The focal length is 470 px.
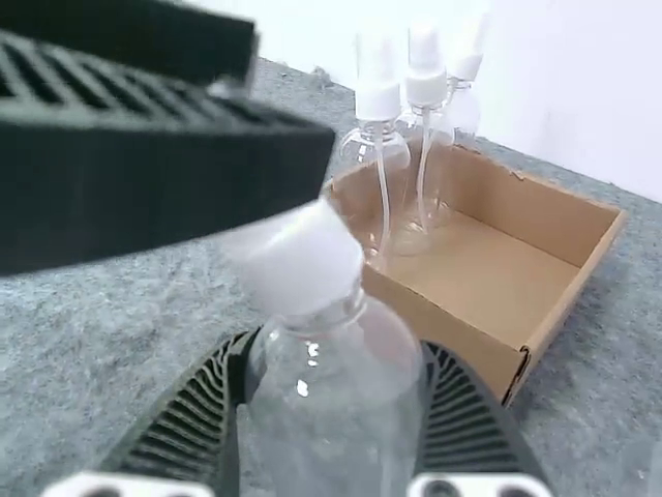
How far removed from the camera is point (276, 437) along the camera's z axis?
0.376 ft

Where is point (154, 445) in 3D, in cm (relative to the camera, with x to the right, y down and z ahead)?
(-3.5, 3.6, 8.7)

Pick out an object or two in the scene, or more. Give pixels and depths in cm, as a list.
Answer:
- held bottle (332, 413): 11.0 cm

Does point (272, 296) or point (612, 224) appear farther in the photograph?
point (612, 224)

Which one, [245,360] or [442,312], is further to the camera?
[442,312]

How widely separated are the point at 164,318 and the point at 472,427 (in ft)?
0.70

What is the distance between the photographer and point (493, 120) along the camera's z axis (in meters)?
0.46

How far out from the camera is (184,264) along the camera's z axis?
300mm

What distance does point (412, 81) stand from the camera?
0.25 m

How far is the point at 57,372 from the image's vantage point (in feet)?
0.77

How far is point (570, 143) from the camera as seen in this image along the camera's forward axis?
422 millimetres

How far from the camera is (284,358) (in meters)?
0.11

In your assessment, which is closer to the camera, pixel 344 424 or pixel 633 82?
pixel 344 424

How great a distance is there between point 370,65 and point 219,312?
0.16 m

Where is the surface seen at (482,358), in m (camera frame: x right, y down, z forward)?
(0.064, 0.049, 0.209)

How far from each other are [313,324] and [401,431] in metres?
0.03

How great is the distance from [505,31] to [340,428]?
1.336 ft

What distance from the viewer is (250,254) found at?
0.289 feet
